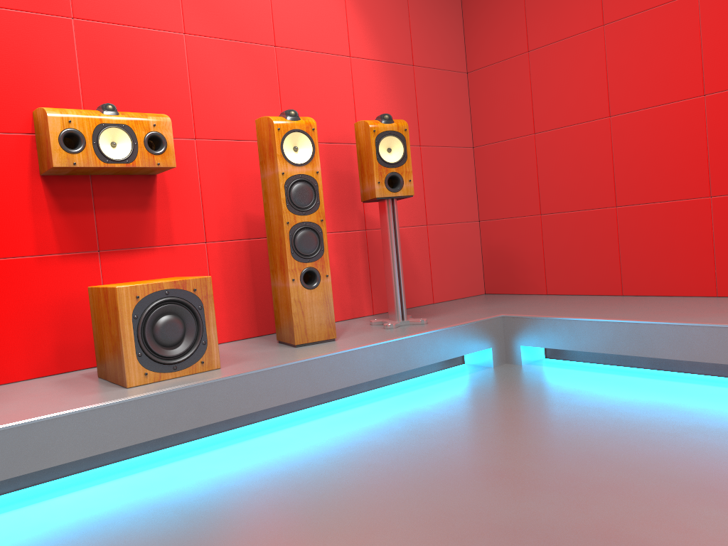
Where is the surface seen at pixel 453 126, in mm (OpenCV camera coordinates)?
(593, -963, 4158)

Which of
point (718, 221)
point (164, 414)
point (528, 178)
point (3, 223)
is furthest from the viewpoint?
point (528, 178)

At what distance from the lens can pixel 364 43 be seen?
3.70 m

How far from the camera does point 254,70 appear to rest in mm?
3236

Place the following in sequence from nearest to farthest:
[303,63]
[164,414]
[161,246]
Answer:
[164,414]
[161,246]
[303,63]

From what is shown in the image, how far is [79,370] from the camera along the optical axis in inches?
106

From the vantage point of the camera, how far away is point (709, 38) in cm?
306

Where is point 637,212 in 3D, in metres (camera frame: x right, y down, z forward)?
(1.49, -0.33, 3.43)

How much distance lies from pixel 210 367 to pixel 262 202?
3.66 feet

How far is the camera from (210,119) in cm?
308

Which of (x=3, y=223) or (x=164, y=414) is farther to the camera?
(x=3, y=223)

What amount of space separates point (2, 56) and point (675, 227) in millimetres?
3223

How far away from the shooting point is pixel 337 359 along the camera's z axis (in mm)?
2560

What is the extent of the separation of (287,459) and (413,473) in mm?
455

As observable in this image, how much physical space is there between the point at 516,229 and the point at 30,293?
2.80 metres

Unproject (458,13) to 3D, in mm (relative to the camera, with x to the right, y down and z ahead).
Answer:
(633, -1734, 4207)

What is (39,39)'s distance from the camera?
2613 mm

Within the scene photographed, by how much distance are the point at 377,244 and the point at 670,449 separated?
2165 mm

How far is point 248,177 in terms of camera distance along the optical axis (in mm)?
3208

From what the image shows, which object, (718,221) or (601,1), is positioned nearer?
(718,221)

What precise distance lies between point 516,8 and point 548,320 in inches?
81.4

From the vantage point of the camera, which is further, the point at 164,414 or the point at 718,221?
the point at 718,221

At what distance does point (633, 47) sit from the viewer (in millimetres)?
3354
